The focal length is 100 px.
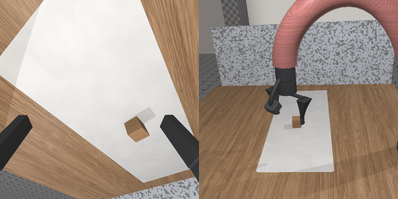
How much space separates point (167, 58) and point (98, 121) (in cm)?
17.5

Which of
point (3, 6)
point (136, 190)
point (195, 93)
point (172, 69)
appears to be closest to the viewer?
point (3, 6)

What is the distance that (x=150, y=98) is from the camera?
0.206m

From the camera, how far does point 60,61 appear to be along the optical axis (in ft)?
0.540

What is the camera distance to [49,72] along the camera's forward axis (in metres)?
0.173

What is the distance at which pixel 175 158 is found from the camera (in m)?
0.332

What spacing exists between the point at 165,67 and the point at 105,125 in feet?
0.541

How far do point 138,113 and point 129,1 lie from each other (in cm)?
18.7

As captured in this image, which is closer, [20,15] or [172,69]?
[20,15]

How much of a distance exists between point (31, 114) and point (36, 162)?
0.198m

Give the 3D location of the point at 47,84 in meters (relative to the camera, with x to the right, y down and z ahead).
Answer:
(-0.093, -0.026, 0.185)

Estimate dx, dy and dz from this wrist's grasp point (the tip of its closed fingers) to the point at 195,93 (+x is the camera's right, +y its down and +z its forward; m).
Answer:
(0.190, -0.028, 0.125)

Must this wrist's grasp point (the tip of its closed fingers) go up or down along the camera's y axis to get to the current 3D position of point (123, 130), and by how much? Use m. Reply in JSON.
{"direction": "down", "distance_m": 0.060}

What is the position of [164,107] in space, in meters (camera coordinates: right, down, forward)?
(0.137, 0.016, 0.219)

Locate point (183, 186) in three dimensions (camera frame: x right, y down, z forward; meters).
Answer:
(0.383, 0.398, 0.471)

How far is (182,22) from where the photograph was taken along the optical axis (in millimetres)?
142

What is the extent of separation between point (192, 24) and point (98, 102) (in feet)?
0.598

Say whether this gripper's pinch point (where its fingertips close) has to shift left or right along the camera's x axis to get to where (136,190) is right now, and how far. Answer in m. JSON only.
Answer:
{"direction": "right", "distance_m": 0.172}

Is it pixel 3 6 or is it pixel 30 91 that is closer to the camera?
pixel 3 6

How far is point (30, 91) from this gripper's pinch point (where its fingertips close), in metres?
0.172

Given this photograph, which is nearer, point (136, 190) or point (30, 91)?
point (30, 91)

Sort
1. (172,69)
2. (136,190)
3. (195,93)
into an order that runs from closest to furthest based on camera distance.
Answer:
1. (172,69)
2. (195,93)
3. (136,190)

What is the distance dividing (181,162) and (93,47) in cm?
44.9

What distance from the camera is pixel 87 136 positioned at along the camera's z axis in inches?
10.32

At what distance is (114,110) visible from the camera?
0.221 meters

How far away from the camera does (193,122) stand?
0.246 m

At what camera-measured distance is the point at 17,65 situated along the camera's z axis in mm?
166
